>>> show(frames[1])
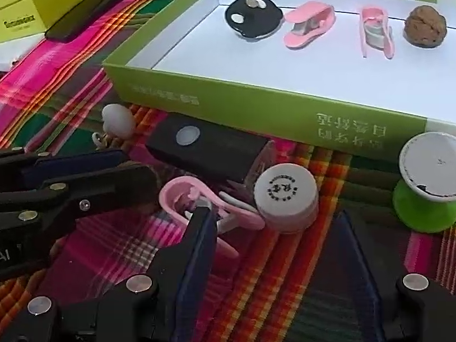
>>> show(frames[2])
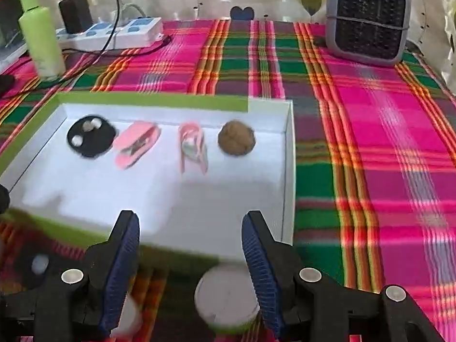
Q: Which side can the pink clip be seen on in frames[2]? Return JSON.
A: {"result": "left"}
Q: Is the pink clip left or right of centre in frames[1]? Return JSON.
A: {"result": "right"}
